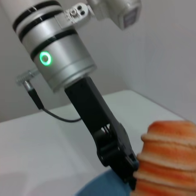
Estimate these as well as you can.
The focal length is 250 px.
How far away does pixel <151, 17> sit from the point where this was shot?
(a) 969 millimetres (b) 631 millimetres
b
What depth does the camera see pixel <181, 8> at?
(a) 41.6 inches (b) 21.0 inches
b
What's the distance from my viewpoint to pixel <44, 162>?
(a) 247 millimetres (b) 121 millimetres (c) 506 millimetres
c
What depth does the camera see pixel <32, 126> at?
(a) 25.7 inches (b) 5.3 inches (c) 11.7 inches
a
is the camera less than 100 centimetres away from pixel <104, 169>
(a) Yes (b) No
a
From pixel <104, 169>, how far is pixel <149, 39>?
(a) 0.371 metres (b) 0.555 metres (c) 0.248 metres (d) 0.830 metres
a
